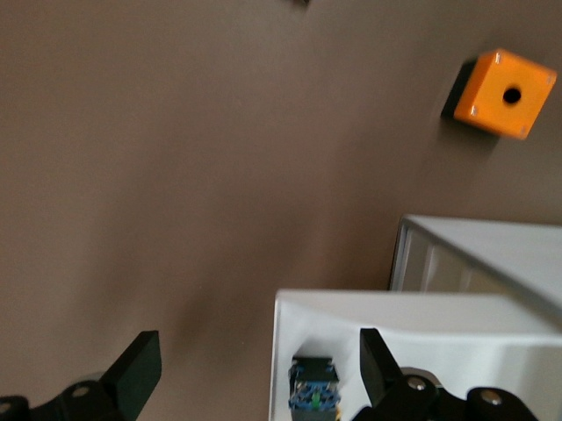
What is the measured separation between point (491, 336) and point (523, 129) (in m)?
0.288

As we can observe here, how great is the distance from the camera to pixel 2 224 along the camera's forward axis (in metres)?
0.442

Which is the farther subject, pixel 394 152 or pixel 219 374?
pixel 219 374

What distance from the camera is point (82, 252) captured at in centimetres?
45.8

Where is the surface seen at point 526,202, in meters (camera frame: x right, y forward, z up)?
(0.345, 0.477, 0.014)

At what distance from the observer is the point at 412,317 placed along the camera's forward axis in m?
0.224

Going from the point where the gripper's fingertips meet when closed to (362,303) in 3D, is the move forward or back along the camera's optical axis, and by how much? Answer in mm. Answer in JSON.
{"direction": "forward", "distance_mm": 77}

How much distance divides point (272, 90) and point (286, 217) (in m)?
0.164

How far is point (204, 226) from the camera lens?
459mm

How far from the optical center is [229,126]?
1.401 feet

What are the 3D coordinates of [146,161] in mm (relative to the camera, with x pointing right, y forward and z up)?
(-175, 432, 64)

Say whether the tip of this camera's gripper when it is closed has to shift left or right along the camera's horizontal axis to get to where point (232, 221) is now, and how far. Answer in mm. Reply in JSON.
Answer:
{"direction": "left", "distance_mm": 58}

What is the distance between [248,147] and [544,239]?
1.231 ft

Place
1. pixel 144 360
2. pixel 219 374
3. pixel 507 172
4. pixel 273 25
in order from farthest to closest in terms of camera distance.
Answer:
pixel 219 374
pixel 507 172
pixel 273 25
pixel 144 360

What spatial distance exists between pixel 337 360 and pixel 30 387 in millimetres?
510

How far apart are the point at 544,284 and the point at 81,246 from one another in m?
0.510

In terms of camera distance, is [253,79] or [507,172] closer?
[253,79]

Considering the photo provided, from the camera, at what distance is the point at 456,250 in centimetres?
34.0

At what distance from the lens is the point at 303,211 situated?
462mm

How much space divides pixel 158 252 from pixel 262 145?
20.4 cm

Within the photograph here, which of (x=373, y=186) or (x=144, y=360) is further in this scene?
(x=373, y=186)

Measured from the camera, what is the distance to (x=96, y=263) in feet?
1.520

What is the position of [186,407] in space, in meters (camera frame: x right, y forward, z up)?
(-0.153, 0.533, -0.310)

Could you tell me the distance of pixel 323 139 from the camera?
0.438 metres

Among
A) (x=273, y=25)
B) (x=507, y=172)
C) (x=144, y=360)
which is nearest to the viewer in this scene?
(x=144, y=360)

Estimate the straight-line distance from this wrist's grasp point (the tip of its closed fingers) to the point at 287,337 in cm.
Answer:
10.4

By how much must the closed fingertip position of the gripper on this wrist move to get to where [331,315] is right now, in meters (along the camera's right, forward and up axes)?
(0.043, 0.062, -0.009)
